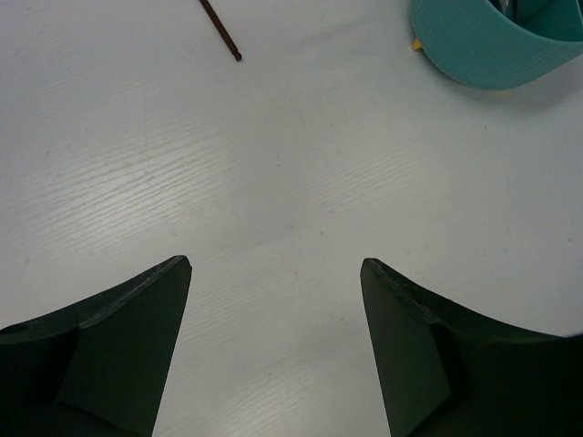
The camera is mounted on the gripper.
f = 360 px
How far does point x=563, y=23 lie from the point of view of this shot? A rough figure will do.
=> about 25 cm
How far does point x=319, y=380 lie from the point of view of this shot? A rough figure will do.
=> about 29 cm
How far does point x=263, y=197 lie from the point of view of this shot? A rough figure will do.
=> about 29 cm
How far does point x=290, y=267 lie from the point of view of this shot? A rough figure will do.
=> about 29 cm
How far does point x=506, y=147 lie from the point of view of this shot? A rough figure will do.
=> about 32 cm
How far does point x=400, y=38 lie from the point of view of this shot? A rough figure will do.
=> about 32 cm
